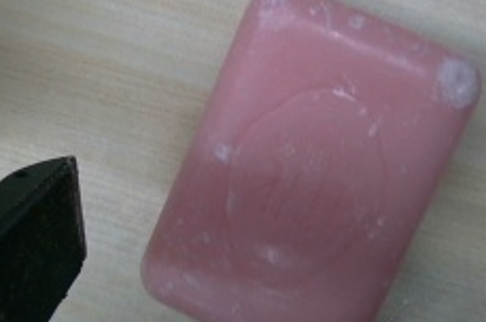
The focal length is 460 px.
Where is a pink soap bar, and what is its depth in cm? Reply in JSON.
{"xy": [344, 98], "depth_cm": 9.5}
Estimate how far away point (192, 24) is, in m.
0.13
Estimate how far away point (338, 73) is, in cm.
9.5
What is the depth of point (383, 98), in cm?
9.4
